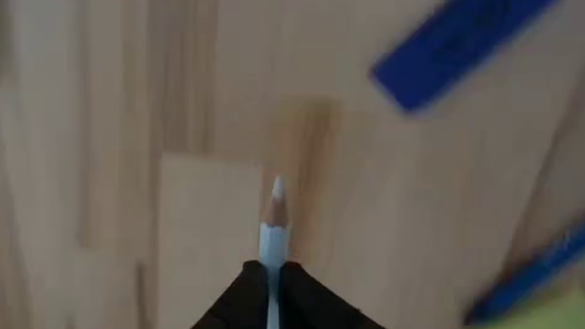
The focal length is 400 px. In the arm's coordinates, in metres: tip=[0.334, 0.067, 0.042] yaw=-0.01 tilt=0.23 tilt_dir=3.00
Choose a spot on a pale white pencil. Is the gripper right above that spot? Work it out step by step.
Pale white pencil: at (270, 254)
Where the gripper would land: (297, 226)
Offset right in the picture ≈ -0.002 m
Offset up in the picture ≈ 0.010 m, ignoring height (the point only appears below the landing spot because of the viewpoint)
Picture right, in the arm's axes = (cos(yaw), sin(yaw)) = (cos(-0.01), sin(-0.01)) = (1.000, -0.010)
Picture up, in the arm's axes = (-sin(yaw), cos(yaw)) = (0.010, 1.000)
Move = offset right · picture right + offset up · picture up = -0.002 · (1.000, -0.010) + 0.010 · (0.010, 1.000) = (-0.002, 0.010) m
Goal = tip + move = (0.334, 0.067) + (-0.002, 0.010) = (0.332, 0.077) m
Distance to move = √((-0.002)² + 0.010²) = 0.010 m
Lined up (within 0.02 m)? 0.010 < 0.02, so yes
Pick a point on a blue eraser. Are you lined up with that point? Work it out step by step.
Blue eraser: at (478, 20)
Where the gripper would land: (297, 226)
Offset right in the picture ≈ 0.051 m
Offset up in the picture ≈ 0.071 m
Picture right, in the arm's axes = (cos(yaw), sin(yaw)) = (cos(-0.01), sin(-0.01)) = (1.000, -0.010)
Picture up, in the arm's axes = (-sin(yaw), cos(yaw)) = (0.010, 1.000)
Move = offset right · picture right + offset up · picture up = 0.051 · (1.000, -0.010) + 0.071 · (0.010, 1.000) = (0.052, 0.070) m
Goal = tip + move = (0.334, 0.067) + (0.052, 0.070) = (0.386, 0.137) m
Distance to move = √(0.052² + 0.070²) = 0.087 m
Lined up (within 0.02 m)? 0.087 ≥ 0.02, so no
